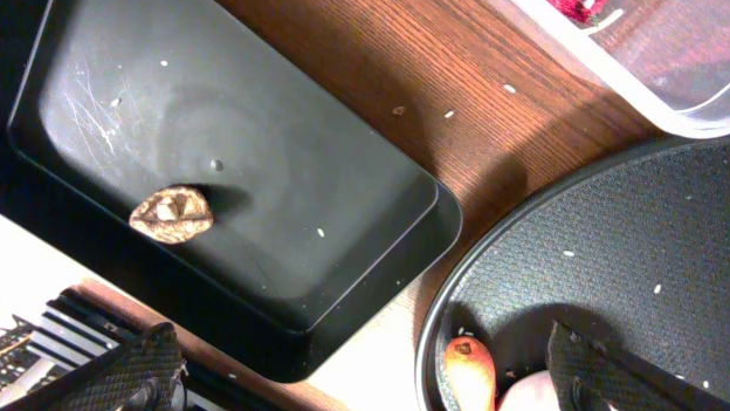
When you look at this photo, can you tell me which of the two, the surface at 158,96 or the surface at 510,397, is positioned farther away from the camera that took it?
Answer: The surface at 510,397
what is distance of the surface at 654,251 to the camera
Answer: 0.240 meters
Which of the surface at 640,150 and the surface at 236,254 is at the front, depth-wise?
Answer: The surface at 640,150
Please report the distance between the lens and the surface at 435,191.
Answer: 0.237 meters
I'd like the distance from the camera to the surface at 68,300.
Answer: 0.302 meters
